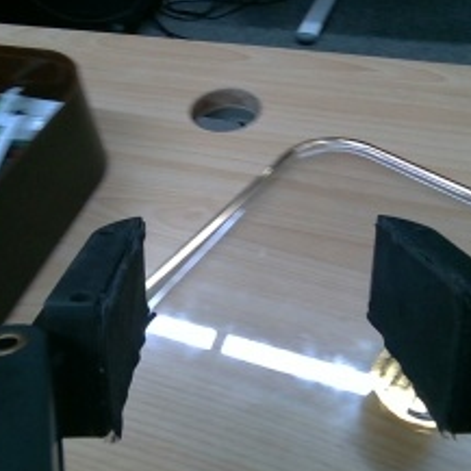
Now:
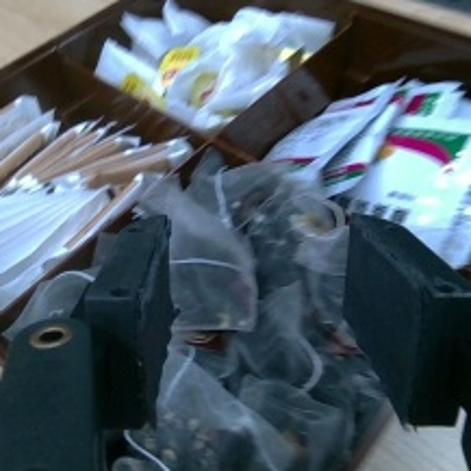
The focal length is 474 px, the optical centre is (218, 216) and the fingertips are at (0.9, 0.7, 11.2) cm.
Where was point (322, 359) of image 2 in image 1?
out of view
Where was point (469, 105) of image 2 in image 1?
[21, 101]
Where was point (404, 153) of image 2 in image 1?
out of view
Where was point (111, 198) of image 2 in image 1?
out of view
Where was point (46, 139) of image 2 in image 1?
out of view
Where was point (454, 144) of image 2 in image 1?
out of view
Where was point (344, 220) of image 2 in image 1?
out of view
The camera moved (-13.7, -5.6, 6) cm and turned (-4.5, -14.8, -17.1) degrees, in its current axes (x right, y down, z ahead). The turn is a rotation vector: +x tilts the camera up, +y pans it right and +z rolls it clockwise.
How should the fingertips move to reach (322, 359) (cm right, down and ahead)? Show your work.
Same point in image 1: out of view, so can't triangulate
Depth by eye ≈ 15.6 cm
Right of the camera = (x − centre x) × depth / focal length = (322 − 218) × 15.6 / 474 = 3.4 cm
Down from the camera = (y − centre y) × depth / focal length = (359 − 216) × 15.6 / 474 = 4.7 cm
Offset = (right, down, depth) − fingertips = (3.4, 4.7, 15.6) − (0.9, 0.7, 11.2) = (2.5, 4.0, 4.4) cm
Is that point where the fingertips would close? no
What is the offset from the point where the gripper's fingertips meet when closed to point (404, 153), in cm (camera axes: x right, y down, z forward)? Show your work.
Same point in image 1: out of view, so can't triangulate
Depth by eye ≈ 21.6 cm
Right of the camera = (x − centre x) × depth / focal length = (404 − 218) × 21.6 / 474 = 8.5 cm
Down from the camera = (y − centre y) × depth / focal length = (153 − 216) × 21.6 / 474 = -2.9 cm
Offset = (right, down, depth) − fingertips = (8.5, -2.9, 21.6) − (0.9, 0.7, 11.2) = (7.6, -3.6, 10.4) cm
Is that point where the fingertips would close? no
